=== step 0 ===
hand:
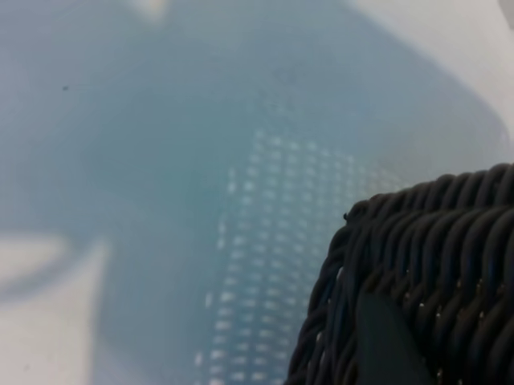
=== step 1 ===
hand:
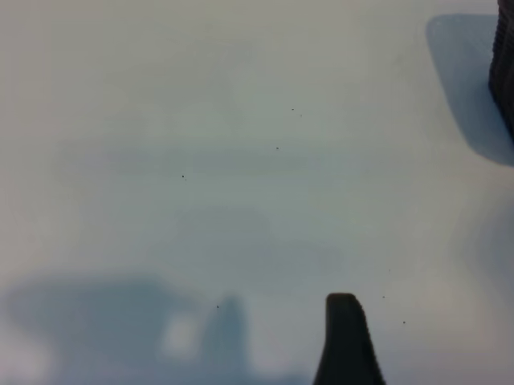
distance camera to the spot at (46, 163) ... 10.9 in.
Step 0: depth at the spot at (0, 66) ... 3.9 in.
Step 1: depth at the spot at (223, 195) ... 10.8 in.
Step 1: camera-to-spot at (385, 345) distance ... 9.3 in.
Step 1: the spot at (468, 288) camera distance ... 10.0 in.
